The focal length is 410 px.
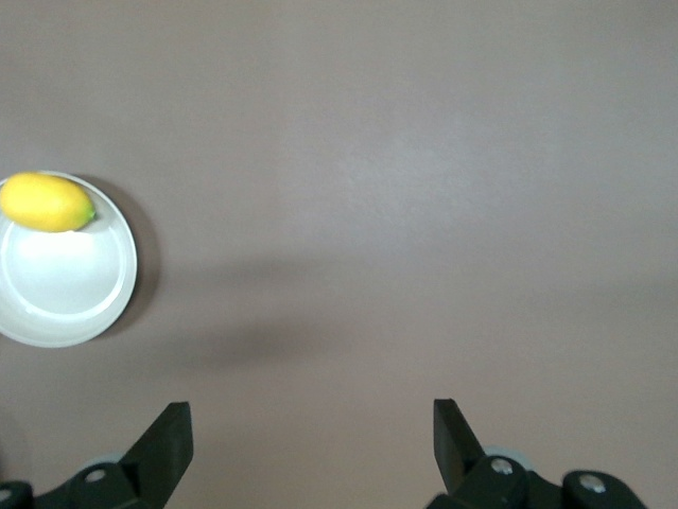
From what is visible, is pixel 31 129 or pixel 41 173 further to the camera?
pixel 31 129

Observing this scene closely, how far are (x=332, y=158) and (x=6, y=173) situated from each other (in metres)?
0.377

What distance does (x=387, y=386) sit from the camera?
49.6cm

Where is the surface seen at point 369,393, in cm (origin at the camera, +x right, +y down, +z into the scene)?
(3.7, 16.9, 49.7)

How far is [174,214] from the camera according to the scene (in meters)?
0.477

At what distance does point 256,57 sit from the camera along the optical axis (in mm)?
462

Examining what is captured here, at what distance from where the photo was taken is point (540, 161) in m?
0.473

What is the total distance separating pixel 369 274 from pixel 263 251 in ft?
0.417

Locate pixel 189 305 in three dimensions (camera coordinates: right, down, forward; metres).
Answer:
(-0.177, 0.061, 0.486)

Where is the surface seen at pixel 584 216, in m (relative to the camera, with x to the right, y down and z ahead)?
(0.289, -0.044, 0.479)

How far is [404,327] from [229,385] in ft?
0.730

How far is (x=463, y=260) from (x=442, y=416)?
0.368 m

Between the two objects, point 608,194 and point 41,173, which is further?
point 608,194

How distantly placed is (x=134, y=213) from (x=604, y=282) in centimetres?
56.2

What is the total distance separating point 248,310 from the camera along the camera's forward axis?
0.487 m

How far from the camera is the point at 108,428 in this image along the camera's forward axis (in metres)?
0.499

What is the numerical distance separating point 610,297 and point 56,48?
704 millimetres

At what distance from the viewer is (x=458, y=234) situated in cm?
48.0

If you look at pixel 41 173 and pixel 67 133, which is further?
pixel 67 133

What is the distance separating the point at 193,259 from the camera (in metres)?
0.482

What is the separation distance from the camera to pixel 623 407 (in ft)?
1.637
